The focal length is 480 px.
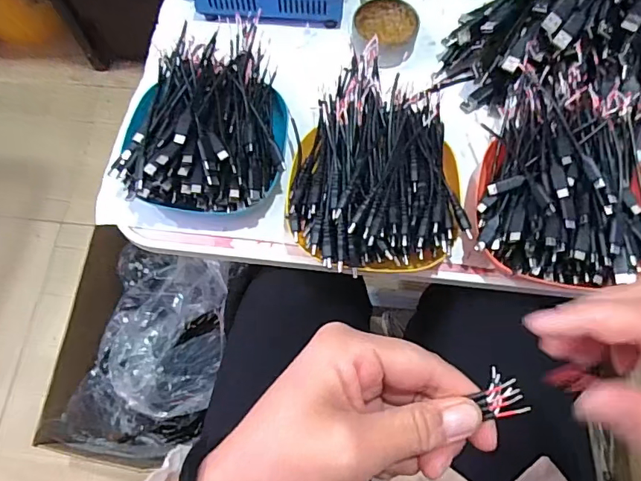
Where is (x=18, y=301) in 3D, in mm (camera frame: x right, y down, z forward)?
(-598, 121, 937)

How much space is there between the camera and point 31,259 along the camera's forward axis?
95.9cm

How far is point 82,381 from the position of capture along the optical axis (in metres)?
0.69

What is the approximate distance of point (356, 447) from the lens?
0.18m

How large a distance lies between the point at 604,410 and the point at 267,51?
1.272 ft

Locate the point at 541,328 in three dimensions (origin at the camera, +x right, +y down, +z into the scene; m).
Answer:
(0.094, 0.038, 0.208)

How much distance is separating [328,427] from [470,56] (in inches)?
15.69

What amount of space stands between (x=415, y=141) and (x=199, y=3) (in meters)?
0.27

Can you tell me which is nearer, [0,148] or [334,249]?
[334,249]

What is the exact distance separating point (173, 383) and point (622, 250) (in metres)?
0.47

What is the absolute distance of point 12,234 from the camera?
39.57 inches

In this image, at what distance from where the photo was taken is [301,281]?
41.9cm

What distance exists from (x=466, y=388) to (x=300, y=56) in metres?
0.39

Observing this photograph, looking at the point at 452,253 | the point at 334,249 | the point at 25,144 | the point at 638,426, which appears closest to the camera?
the point at 638,426

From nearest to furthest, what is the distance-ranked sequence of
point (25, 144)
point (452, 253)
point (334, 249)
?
point (334, 249), point (452, 253), point (25, 144)

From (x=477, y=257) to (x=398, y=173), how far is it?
0.10m

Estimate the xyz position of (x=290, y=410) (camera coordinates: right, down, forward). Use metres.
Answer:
(-0.012, 0.070, 0.194)

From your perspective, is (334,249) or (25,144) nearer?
(334,249)

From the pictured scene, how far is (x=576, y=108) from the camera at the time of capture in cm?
39.6

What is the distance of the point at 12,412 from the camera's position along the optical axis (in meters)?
0.85

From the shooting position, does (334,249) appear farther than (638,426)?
Yes

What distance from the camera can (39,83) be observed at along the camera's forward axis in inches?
46.04

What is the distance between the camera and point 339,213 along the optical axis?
1.200ft
